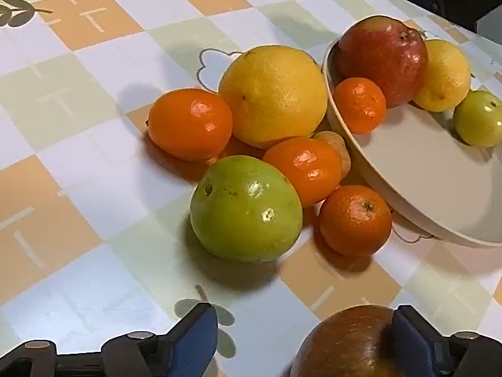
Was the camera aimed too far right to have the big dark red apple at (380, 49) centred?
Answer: No.
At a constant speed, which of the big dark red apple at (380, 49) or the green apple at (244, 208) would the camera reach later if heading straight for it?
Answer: The big dark red apple.
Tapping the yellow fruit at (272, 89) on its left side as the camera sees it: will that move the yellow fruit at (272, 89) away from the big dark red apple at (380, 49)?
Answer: No.
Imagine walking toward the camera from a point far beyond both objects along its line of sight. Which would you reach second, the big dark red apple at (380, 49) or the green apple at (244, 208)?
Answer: The green apple.
